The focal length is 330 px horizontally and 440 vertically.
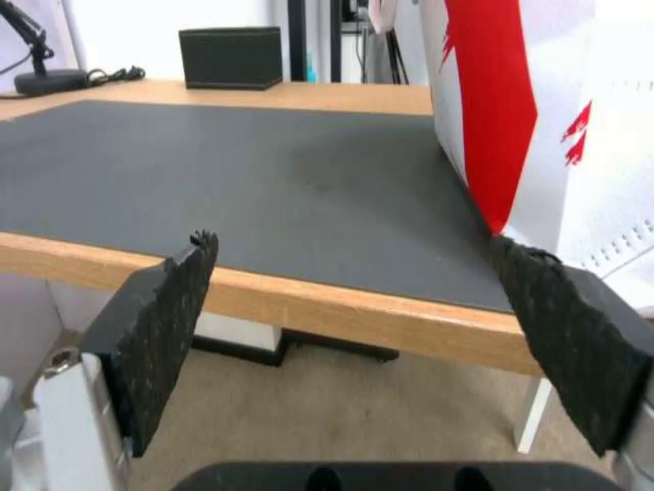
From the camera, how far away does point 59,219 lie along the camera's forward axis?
315mm

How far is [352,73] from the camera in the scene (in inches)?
74.39

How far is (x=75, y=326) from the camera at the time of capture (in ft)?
4.521

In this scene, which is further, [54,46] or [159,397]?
[54,46]

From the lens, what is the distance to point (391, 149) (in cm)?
42.8

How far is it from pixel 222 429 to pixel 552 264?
1.124 meters

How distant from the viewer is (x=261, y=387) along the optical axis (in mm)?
1162

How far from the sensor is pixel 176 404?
1.125 meters

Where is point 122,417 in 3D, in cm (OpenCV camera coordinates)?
(-4.7, 2.9, 7.5)

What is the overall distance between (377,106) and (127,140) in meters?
0.411

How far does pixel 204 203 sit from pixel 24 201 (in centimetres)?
19.5

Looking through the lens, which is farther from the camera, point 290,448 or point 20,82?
point 290,448

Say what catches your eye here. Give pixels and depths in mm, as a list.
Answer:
- small black box (231, 58): 739 mm
- mat (352, 242): 272 mm

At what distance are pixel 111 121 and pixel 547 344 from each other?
0.664 metres

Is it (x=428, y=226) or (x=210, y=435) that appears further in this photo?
(x=210, y=435)

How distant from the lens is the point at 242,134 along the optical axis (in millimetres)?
488

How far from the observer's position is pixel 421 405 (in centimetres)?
109.1

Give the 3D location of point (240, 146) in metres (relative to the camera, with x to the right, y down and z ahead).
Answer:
(-0.117, -0.100, 0.446)
